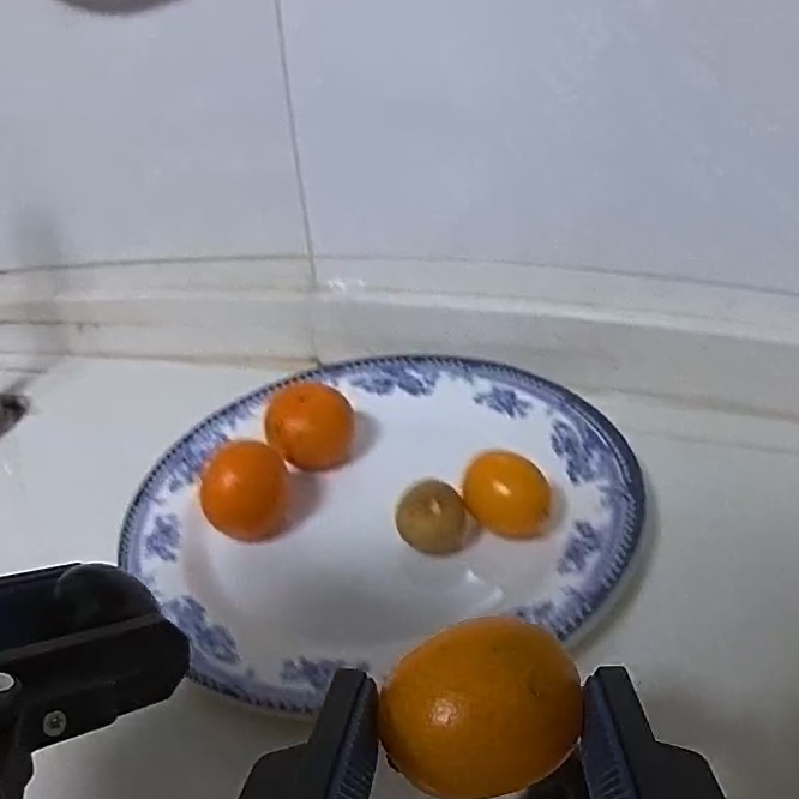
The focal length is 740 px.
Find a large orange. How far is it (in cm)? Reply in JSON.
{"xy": [481, 706], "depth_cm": 11.0}
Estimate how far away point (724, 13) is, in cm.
25.3
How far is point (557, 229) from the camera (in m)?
0.339
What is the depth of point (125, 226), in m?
0.398
